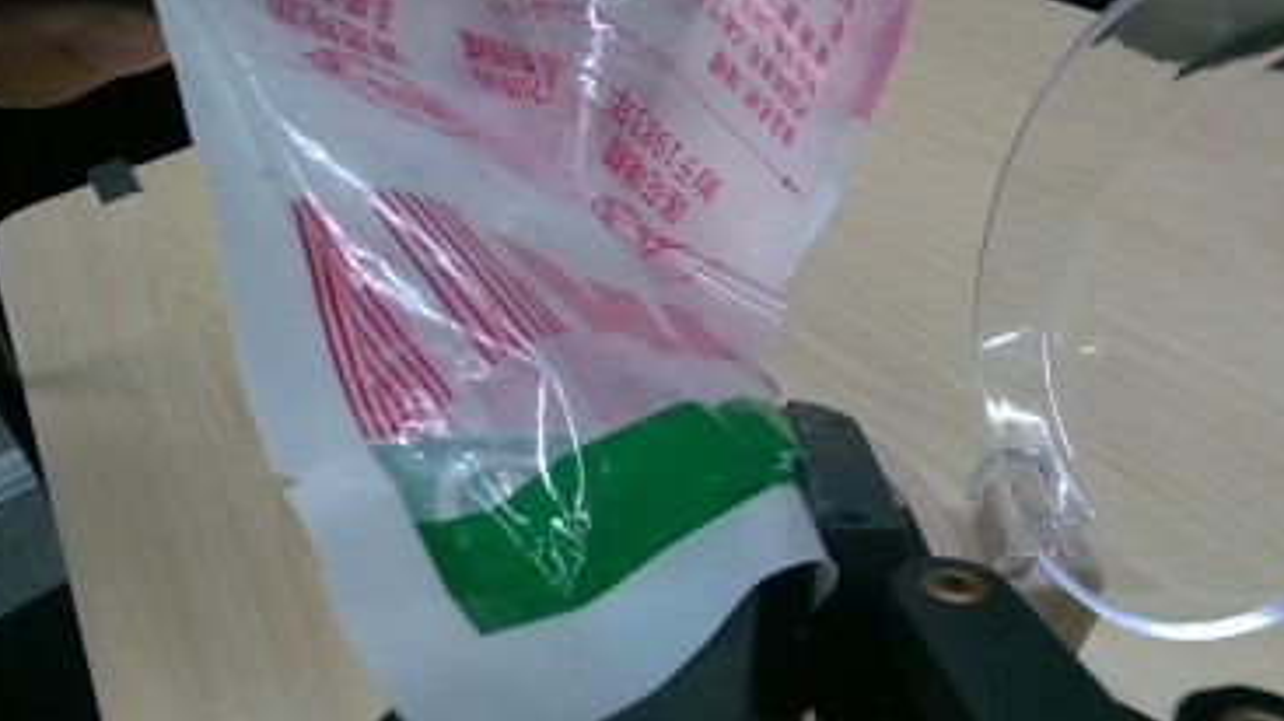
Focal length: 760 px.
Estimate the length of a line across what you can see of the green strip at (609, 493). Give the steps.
Physical span ≈ 1.3 cm
Endpoints: (587, 445), (643, 565)
Span in the image = √((643 − 587)² + (565 − 445)²) = 132 px
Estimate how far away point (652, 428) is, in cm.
7.9
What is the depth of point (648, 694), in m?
0.06
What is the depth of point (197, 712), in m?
0.22
